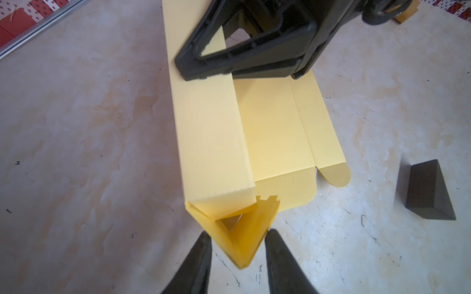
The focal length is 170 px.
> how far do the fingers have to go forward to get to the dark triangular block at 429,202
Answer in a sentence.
The dark triangular block at 429,202 lies ahead of the gripper tips, along the gripper axis, by 0.075 metres.
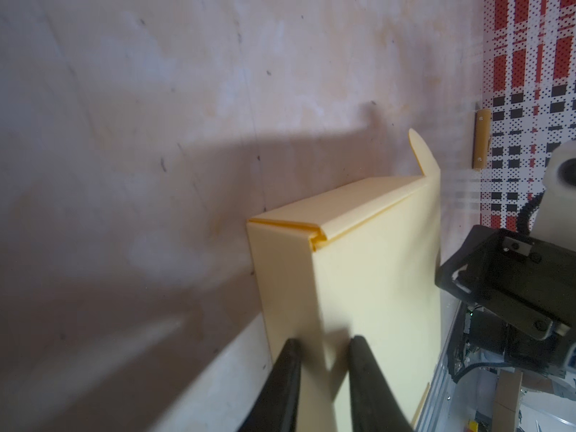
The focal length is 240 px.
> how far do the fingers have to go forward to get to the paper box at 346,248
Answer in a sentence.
The paper box at 346,248 lies ahead of the gripper tips, along the gripper axis, by 0.016 metres.
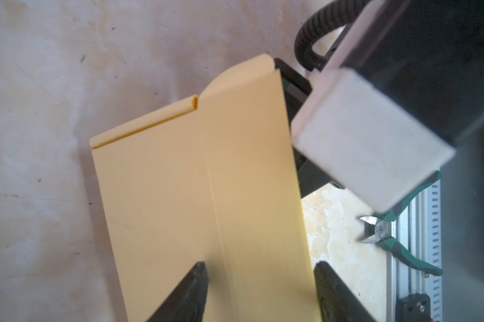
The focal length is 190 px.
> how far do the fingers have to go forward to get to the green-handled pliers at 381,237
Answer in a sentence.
The green-handled pliers at 381,237 lies ahead of the gripper tips, along the gripper axis, by 0.127 metres.
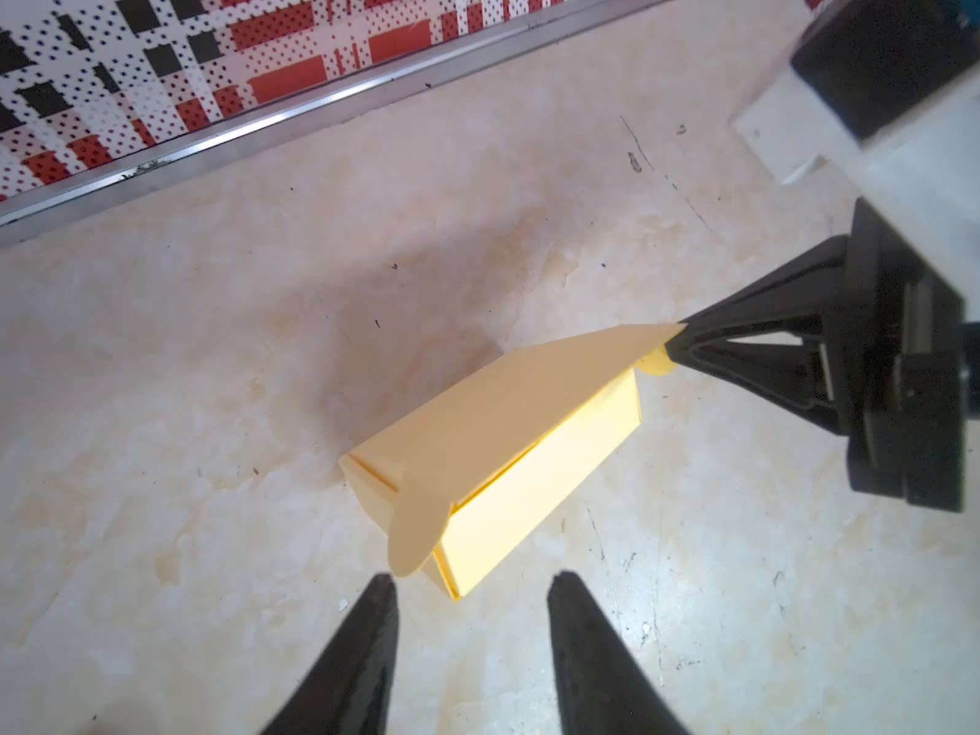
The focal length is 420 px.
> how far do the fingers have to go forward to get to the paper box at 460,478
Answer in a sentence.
The paper box at 460,478 lies ahead of the gripper tips, along the gripper axis, by 0.052 metres.
